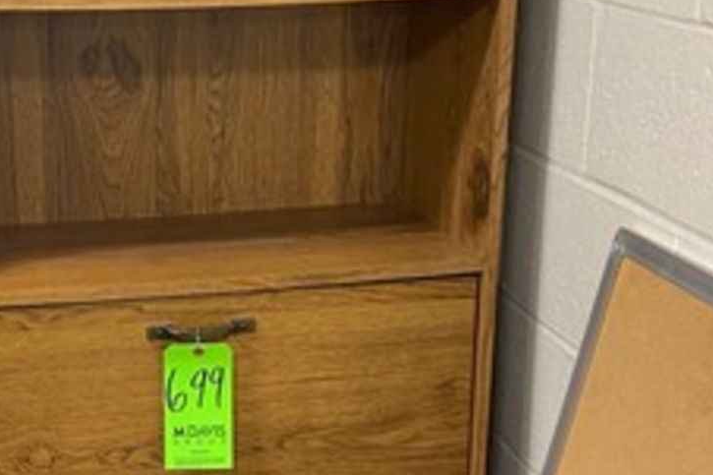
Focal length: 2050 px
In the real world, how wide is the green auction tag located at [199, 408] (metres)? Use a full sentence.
The breadth of the green auction tag located at [199, 408] is about 0.088 m.

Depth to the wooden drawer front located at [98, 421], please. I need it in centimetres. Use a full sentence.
The wooden drawer front located at [98, 421] is at a depth of 249.7 cm.

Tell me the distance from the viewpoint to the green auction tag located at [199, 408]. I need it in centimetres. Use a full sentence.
The green auction tag located at [199, 408] is at a depth of 250.3 cm.

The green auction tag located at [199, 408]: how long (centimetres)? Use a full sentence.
The overall length of the green auction tag located at [199, 408] works out to 15.0 cm.

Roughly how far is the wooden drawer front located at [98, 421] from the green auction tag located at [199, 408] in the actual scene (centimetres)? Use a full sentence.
The wooden drawer front located at [98, 421] and the green auction tag located at [199, 408] sit about 12.3 cm from each other.

